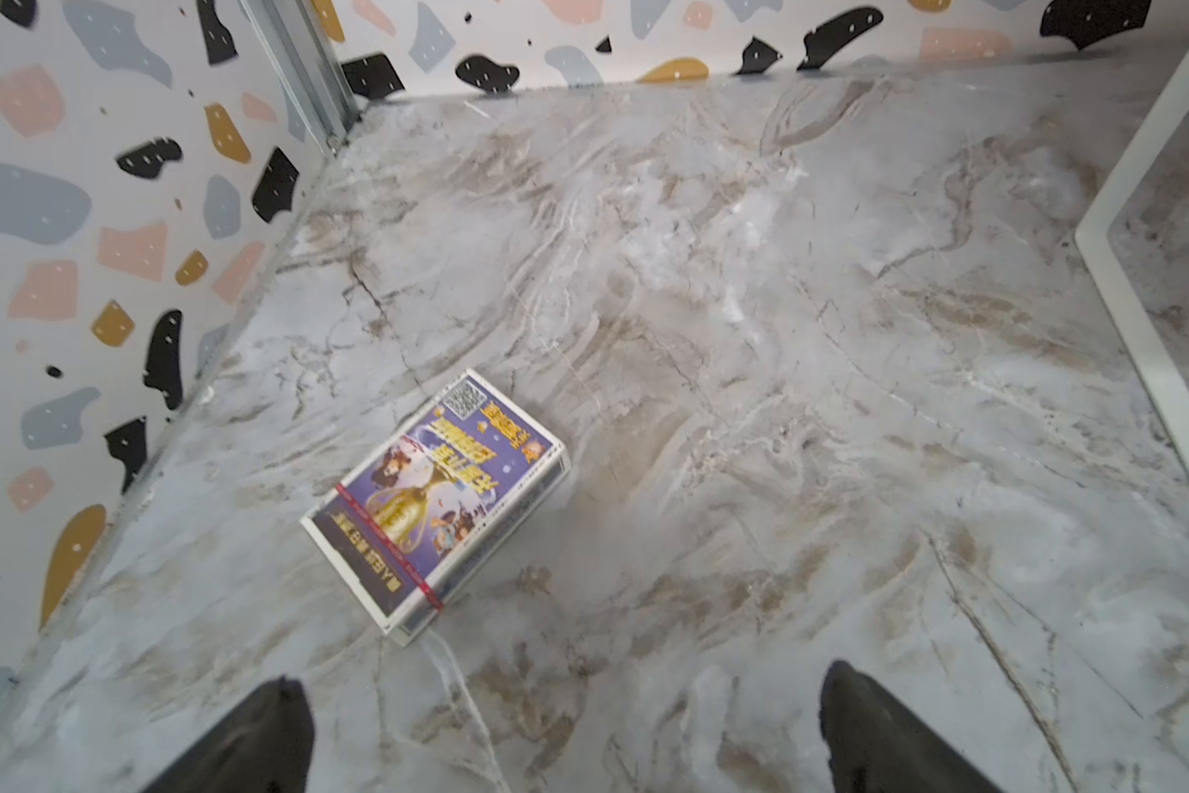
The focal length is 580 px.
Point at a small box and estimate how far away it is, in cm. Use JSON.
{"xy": [407, 526], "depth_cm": 21.1}
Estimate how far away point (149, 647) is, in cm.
21.7
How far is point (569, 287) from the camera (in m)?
0.296
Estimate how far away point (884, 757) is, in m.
0.075
